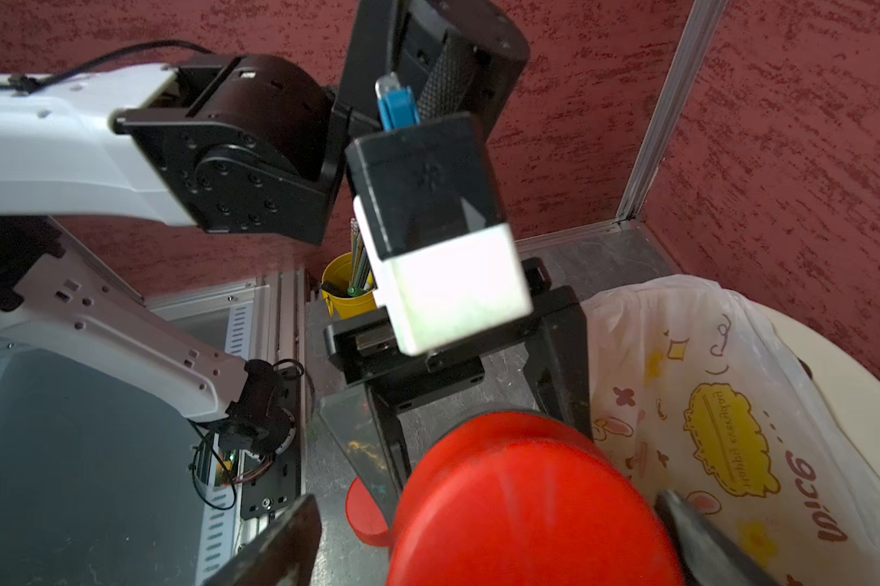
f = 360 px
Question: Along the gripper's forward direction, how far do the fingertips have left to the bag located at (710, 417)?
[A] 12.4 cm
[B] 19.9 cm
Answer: [B]

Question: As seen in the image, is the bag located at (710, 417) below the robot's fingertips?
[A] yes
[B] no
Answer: [B]

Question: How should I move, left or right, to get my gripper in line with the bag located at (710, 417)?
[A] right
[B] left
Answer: [A]

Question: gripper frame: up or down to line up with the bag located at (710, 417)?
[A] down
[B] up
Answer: [A]

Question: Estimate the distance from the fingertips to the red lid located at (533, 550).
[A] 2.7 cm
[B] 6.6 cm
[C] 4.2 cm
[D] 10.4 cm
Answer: [A]

